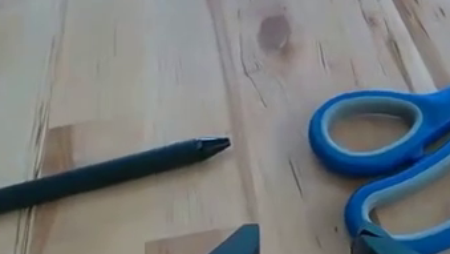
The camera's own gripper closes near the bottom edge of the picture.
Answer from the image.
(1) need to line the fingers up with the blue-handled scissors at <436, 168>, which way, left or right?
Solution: Right
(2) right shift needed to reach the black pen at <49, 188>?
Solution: No
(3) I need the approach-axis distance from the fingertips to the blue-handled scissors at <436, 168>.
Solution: 2.2in
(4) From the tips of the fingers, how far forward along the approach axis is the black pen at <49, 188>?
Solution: 2.4in
